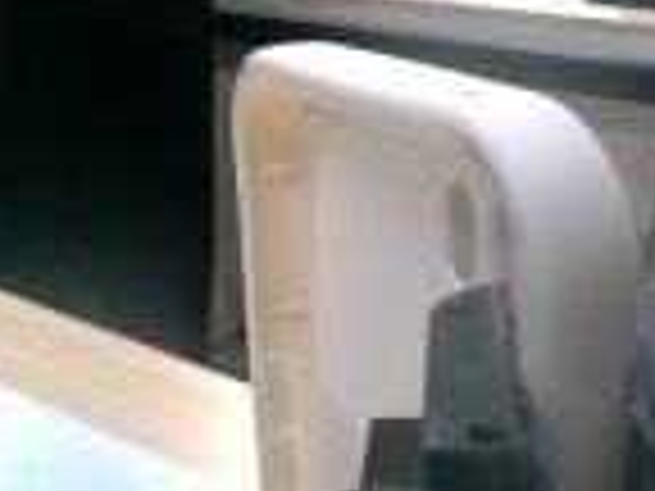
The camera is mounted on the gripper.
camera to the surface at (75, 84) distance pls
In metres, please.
1.57 m
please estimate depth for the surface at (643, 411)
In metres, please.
0.09 m
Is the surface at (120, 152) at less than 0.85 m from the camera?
no
